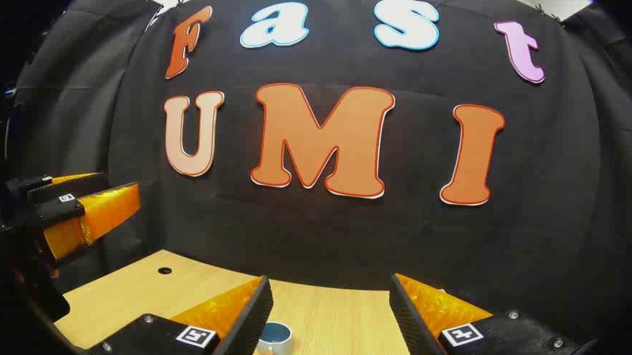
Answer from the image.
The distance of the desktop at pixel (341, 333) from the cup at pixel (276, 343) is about 20.7 centimeters.
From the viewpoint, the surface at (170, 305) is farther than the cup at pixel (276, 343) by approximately 13.5 centimeters.
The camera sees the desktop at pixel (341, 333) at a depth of 46.2 centimeters.
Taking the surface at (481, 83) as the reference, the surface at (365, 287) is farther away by 14.9 centimeters.
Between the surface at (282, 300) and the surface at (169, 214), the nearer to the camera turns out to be the surface at (282, 300).
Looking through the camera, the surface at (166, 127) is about 74.1 centimeters away.
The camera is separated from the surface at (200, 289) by 60.1 centimeters.
